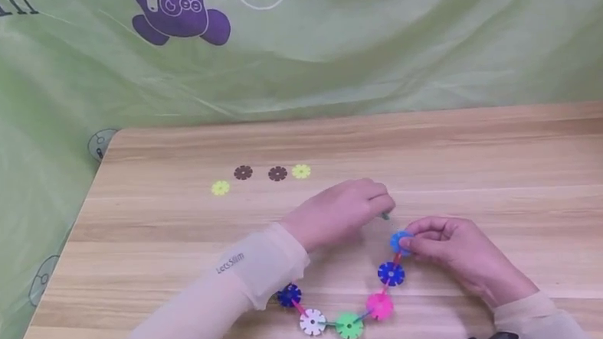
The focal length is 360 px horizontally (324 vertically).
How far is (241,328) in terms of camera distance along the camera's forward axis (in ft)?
1.527

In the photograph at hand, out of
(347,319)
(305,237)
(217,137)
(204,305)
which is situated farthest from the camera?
(217,137)

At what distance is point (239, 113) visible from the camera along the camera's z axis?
0.668m

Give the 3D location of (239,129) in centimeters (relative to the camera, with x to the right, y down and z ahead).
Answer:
(-12.2, -8.7, 69.1)

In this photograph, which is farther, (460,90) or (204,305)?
(460,90)

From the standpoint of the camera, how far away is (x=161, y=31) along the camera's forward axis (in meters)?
0.495

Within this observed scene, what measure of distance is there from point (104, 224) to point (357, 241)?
1.371ft

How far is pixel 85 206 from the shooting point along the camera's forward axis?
23.84 inches

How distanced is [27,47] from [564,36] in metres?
0.807

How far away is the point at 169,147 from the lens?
26.52 inches

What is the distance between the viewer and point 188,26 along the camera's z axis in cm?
48.8

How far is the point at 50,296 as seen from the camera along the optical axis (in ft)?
1.714

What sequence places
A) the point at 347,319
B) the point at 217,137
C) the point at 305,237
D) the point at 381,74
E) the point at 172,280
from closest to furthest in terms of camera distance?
the point at 305,237 < the point at 347,319 < the point at 172,280 < the point at 381,74 < the point at 217,137

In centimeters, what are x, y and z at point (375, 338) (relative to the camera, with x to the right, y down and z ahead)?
(9.0, 23.0, 45.4)

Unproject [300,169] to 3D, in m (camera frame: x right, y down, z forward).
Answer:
(-0.003, 0.000, 0.619)

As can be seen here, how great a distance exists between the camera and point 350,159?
2.043 ft

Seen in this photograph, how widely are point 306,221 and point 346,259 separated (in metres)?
0.139

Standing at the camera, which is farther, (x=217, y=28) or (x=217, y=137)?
(x=217, y=137)

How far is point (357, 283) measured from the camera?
0.499 meters

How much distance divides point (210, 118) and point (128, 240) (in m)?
0.284

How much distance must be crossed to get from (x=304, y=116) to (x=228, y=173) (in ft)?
0.634

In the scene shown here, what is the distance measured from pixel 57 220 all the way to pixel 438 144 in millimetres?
661
